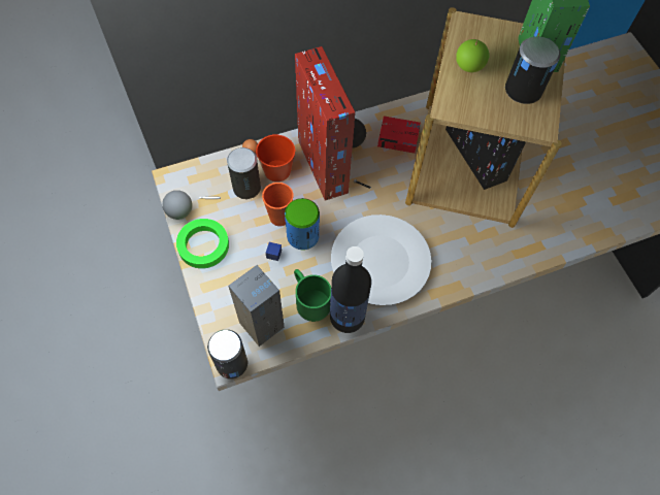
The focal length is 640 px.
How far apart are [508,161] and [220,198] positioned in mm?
665

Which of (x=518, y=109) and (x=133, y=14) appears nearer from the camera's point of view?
(x=518, y=109)

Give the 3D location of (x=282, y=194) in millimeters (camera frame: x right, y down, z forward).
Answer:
(-108, -120, 1452)

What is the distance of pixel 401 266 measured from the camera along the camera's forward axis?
1.44m

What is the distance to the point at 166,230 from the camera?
85.94 inches

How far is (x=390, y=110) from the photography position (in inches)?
64.55

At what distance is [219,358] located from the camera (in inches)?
47.70

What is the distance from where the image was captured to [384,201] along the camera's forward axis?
1.52 metres

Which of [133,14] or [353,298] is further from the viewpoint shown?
[133,14]

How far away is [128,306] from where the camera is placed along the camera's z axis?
205.5cm

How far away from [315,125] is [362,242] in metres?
0.29

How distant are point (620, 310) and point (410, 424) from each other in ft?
2.58

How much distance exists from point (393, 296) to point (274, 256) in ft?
0.90

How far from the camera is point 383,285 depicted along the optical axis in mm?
1415

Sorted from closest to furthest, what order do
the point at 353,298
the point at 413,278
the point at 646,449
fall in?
the point at 353,298 → the point at 413,278 → the point at 646,449

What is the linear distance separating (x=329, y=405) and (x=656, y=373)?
3.329 feet

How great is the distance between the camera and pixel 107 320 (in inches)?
80.06

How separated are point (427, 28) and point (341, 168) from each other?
32.45 inches

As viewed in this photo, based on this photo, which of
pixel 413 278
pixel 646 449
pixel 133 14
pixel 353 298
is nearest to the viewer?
pixel 353 298

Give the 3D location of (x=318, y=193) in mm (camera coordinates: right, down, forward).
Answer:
(-28, -128, 1524)

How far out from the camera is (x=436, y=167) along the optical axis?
1547 millimetres

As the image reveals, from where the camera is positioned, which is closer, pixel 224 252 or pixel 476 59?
pixel 476 59

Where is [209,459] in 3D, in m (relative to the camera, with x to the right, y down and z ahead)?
(-0.345, 0.608, 1.849)
